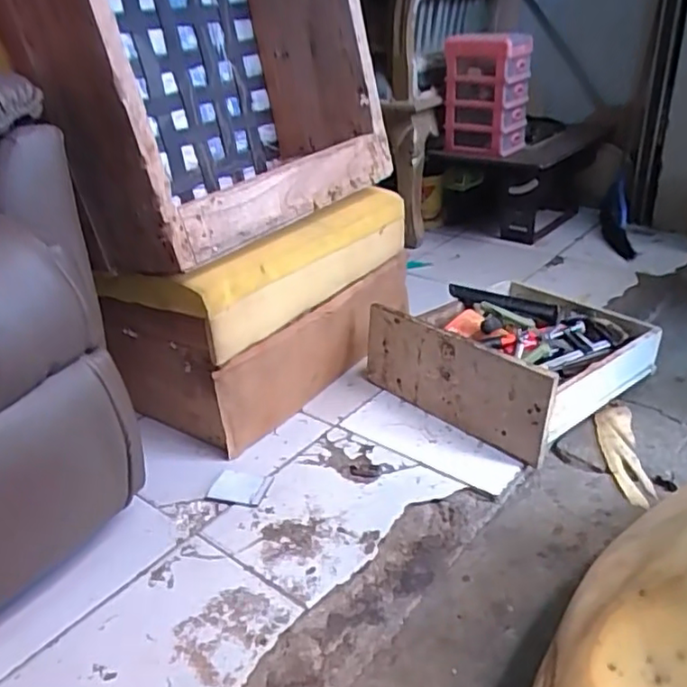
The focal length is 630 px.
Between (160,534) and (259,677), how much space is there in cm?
26.7

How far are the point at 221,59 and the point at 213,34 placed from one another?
0.165 ft

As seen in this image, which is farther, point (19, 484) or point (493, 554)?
point (493, 554)

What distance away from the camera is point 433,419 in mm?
1047

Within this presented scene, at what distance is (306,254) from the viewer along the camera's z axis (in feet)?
3.349

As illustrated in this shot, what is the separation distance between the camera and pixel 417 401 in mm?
1069

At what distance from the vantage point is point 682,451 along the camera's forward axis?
0.957m

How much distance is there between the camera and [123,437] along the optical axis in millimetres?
768

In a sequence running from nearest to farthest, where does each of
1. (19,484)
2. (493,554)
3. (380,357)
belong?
(19,484), (493,554), (380,357)

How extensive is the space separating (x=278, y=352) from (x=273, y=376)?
4.0cm

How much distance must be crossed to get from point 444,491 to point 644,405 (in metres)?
0.411

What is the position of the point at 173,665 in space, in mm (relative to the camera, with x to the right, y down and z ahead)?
(-186, 352, 691)

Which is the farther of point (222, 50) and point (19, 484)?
point (222, 50)

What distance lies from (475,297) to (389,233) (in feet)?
0.667

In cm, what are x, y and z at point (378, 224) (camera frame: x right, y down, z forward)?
(6.4, -22.0, 117.4)

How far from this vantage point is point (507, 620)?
2.353 feet

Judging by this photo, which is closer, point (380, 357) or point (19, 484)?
point (19, 484)

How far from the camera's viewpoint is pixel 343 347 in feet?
3.750

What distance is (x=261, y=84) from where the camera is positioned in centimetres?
118.1

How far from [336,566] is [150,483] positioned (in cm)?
32.5

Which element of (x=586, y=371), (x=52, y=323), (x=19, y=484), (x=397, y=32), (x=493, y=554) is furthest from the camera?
(x=397, y=32)

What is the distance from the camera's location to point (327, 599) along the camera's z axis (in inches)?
29.68

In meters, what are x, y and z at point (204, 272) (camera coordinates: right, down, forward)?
(-0.190, -0.096, 0.861)
